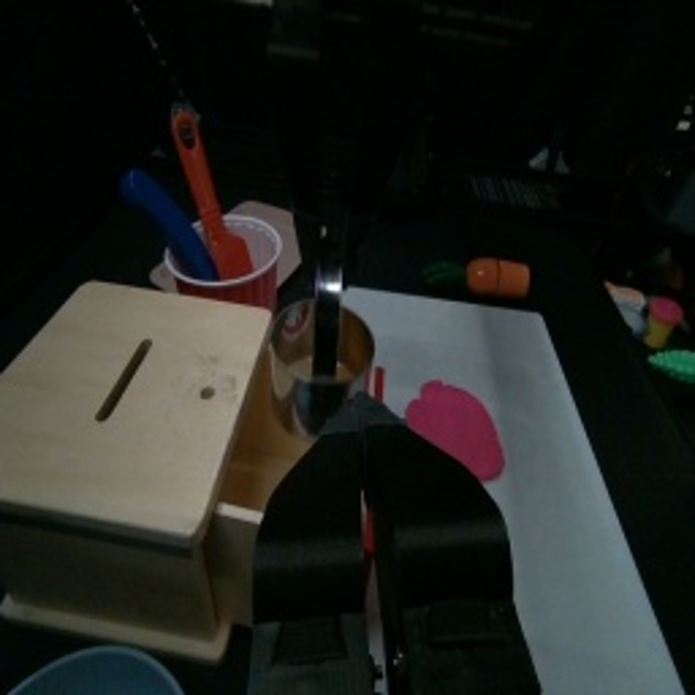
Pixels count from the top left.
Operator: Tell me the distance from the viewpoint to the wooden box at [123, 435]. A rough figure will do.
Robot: The depth is 0.19 meters.
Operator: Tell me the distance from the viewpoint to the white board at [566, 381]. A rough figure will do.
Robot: The depth is 0.38 meters.
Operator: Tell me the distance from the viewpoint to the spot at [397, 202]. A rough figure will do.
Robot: The depth is 0.56 meters.
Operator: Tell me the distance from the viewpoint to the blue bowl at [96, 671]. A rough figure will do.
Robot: The depth is 0.18 meters.
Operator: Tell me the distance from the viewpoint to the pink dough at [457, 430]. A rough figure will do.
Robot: The depth is 0.33 meters.
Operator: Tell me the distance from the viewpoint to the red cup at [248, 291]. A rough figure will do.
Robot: The depth is 0.28 meters.
